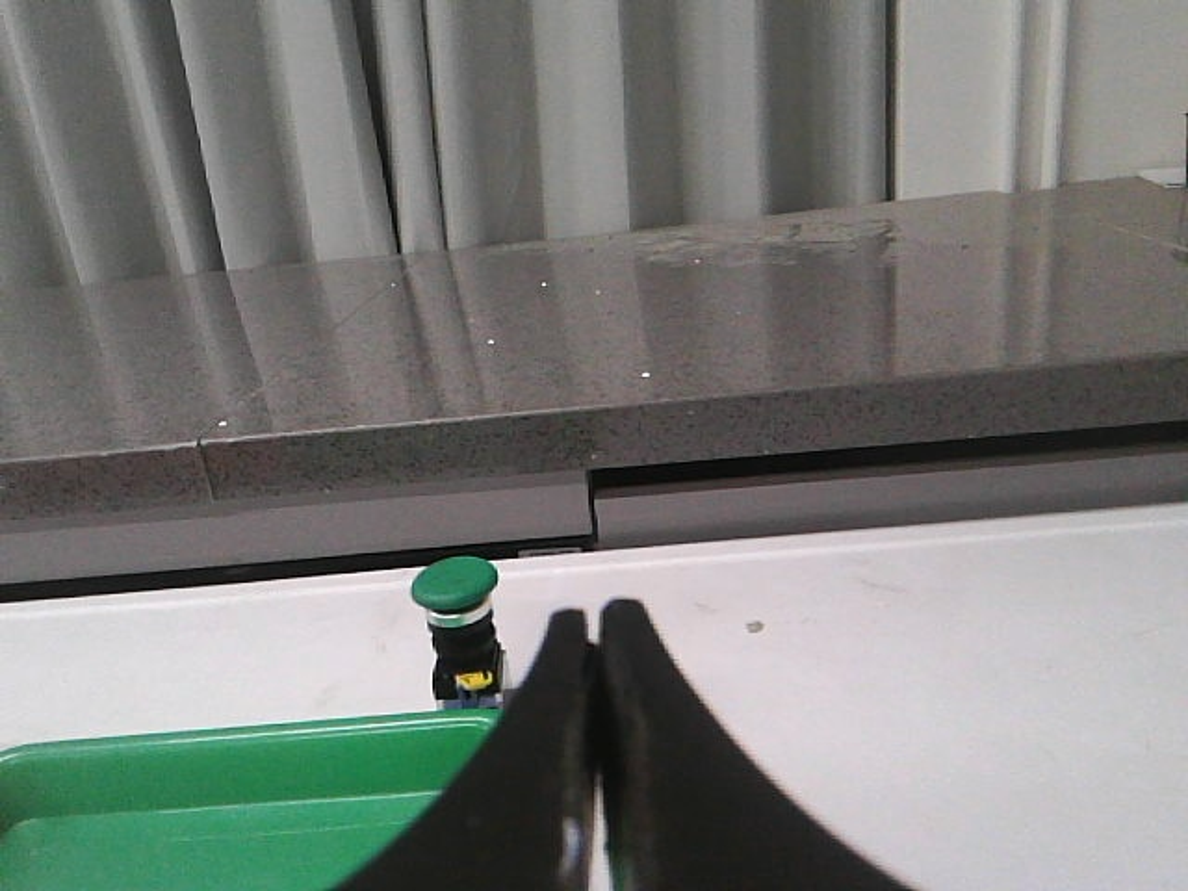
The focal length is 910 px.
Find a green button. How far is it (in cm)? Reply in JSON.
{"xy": [451, 585], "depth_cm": 39.5}
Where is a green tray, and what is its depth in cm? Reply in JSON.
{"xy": [283, 806], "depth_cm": 39.1}
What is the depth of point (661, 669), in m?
0.094
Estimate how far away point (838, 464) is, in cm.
56.4
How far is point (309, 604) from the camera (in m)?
0.546
